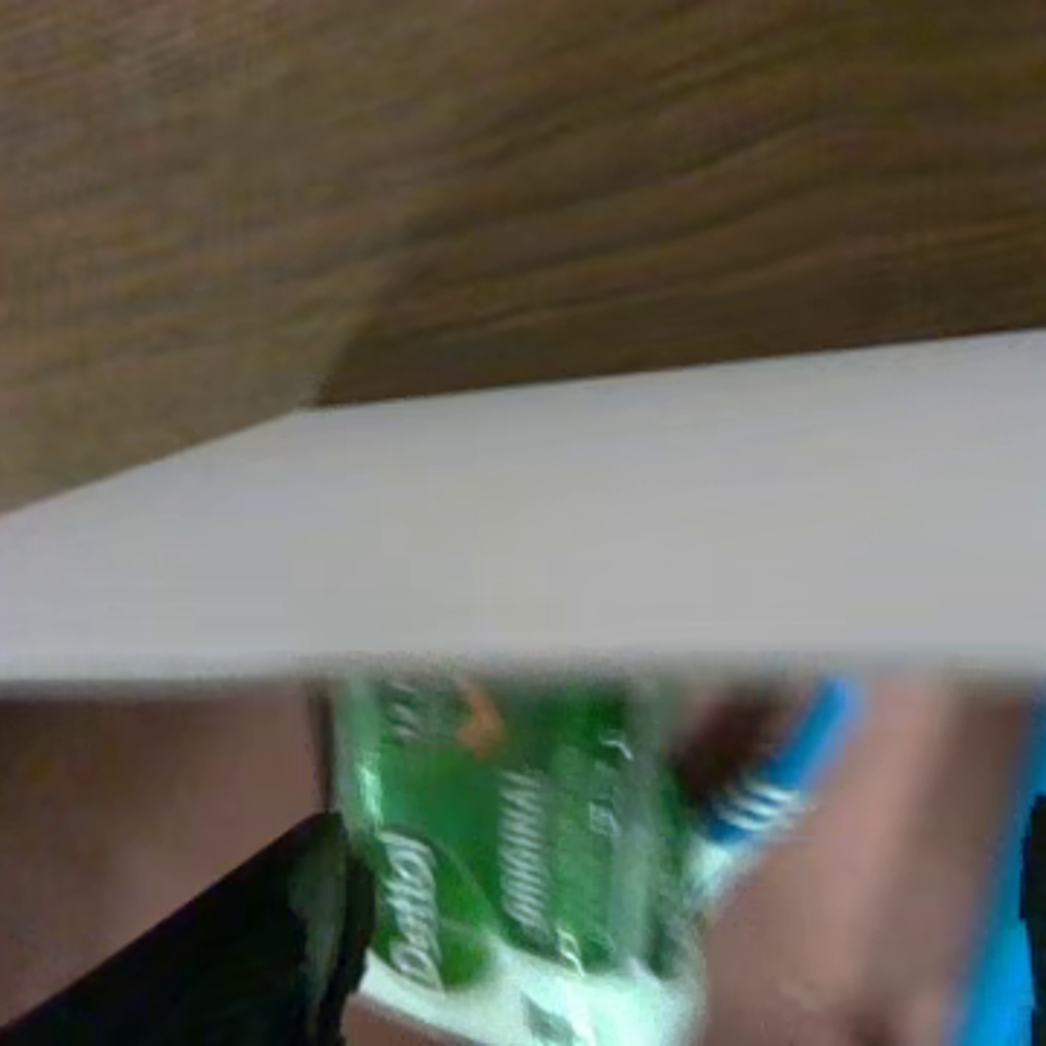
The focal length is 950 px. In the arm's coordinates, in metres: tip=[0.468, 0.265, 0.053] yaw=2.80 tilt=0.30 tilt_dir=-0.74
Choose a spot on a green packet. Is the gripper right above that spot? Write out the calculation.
Green packet: pixel (501, 783)
Where the gripper would land: (743, 655)
Gap right in the image ≈ -0.024 m
Gap up in the image ≈ -0.006 m
Image right, in the arm's axes = (cos(yaw), sin(yaw)) = (cos(2.80), sin(2.80)) = (-0.942, 0.335)
Image up, in the arm's axes = (-sin(yaw), cos(yaw)) = (-0.335, -0.942)
Move = gap right × image right + gap up × image up = -0.024 × (-0.942, 0.335) + (-0.006) × (-0.335, -0.942) = (0.025, -0.002) m
Goal = tip + move = (0.468, 0.265) + (0.025, -0.002) = (0.493, 0.263) m
Distance to move = √(0.025² + (-0.002)²) = 0.025 m
Lined up (within 0.02 m)? 0.025 ≥ 0.02, so no
